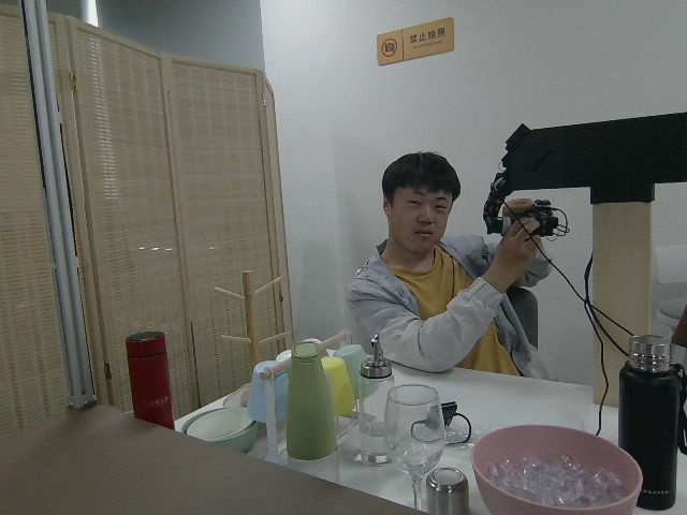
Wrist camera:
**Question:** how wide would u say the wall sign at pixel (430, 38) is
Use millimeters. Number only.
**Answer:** 155

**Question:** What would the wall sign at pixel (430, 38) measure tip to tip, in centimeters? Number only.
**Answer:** 38.3

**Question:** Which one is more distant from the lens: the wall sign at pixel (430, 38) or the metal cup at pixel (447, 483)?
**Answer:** wall sign

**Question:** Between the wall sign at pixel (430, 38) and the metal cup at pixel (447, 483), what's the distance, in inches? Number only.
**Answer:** 86.0

